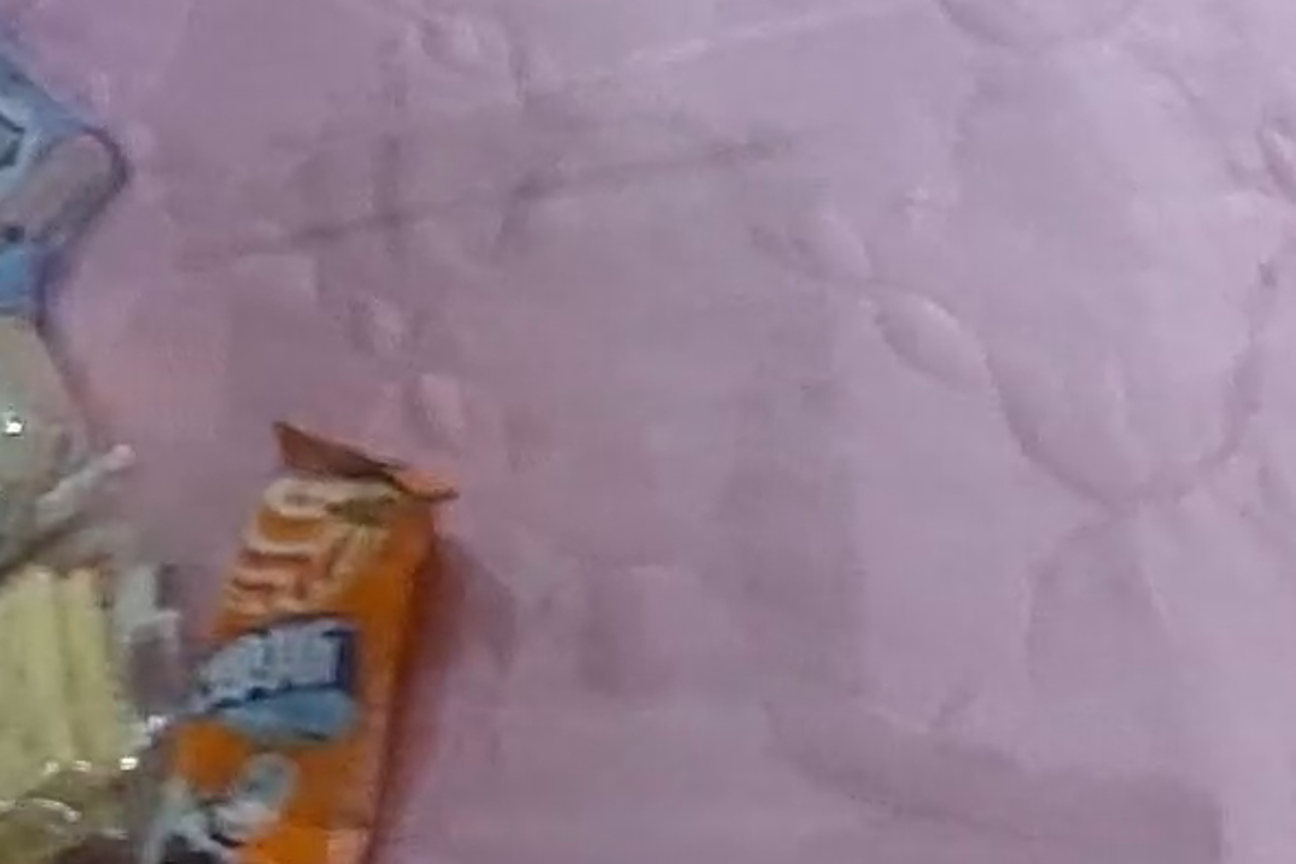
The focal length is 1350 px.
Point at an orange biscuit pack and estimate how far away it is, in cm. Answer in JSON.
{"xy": [264, 801], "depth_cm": 17.7}
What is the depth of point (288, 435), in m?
0.194
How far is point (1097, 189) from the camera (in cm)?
16.8
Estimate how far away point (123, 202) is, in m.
0.237
